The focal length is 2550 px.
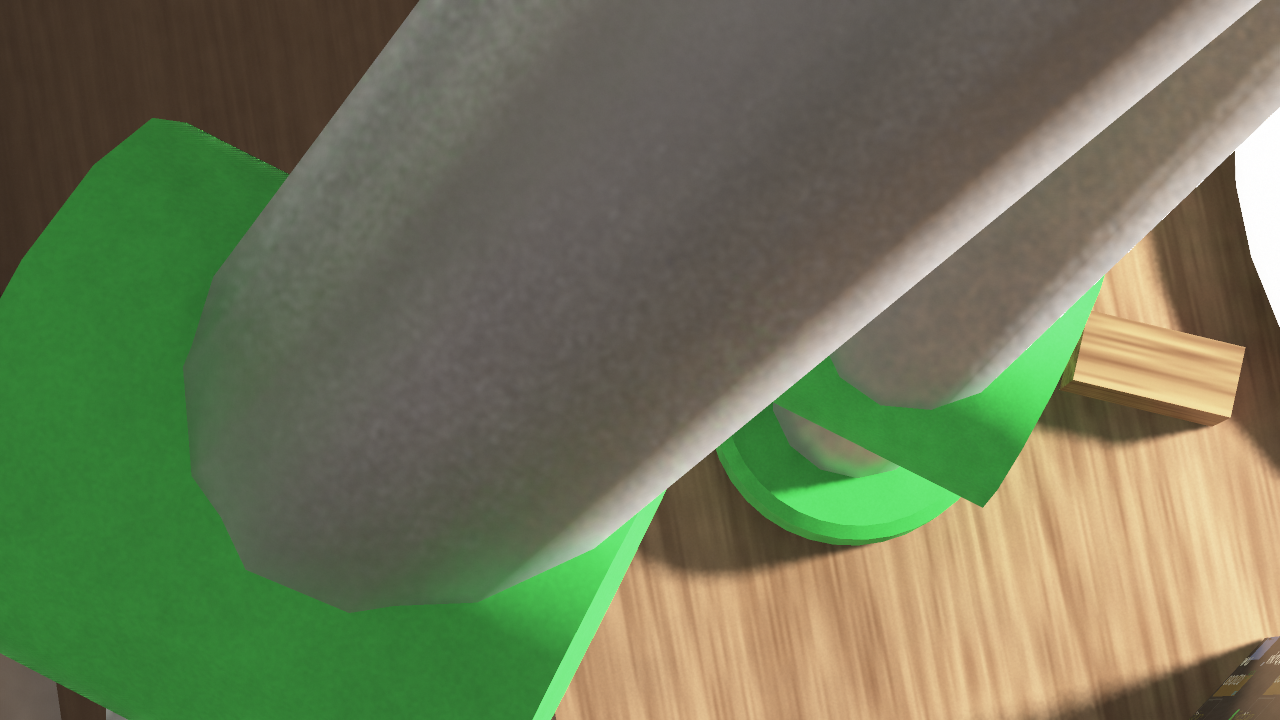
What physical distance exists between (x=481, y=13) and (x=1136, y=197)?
16.6 centimetres

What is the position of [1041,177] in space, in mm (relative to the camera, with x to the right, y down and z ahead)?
(34, -15, 215)

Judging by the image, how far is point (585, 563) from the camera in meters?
0.280

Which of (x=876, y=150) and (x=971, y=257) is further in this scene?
(x=971, y=257)

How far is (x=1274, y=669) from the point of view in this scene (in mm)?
750

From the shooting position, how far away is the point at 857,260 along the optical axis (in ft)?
0.710

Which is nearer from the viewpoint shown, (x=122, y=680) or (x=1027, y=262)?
(x=122, y=680)

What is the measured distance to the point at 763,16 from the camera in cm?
19.4

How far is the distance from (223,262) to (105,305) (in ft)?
0.047

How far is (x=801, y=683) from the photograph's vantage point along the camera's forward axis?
31.60 inches

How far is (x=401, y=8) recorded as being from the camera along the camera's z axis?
60.21 inches

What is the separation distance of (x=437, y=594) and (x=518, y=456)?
0.035m

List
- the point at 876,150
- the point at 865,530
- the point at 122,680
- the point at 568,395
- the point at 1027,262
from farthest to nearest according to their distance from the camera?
the point at 865,530 → the point at 1027,262 → the point at 122,680 → the point at 568,395 → the point at 876,150

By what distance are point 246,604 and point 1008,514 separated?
1.811 feet

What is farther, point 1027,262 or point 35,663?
point 1027,262

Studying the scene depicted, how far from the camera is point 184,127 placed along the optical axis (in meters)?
0.313

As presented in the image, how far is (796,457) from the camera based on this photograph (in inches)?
30.60

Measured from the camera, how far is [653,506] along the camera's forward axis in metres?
0.323

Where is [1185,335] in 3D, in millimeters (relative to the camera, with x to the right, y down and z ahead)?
(169, -8, 792)

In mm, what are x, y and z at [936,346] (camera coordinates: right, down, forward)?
(60, -3, 514)

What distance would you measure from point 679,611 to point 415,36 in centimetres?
57.9

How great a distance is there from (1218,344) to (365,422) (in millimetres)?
577

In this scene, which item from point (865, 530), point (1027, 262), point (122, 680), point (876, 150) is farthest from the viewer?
point (865, 530)
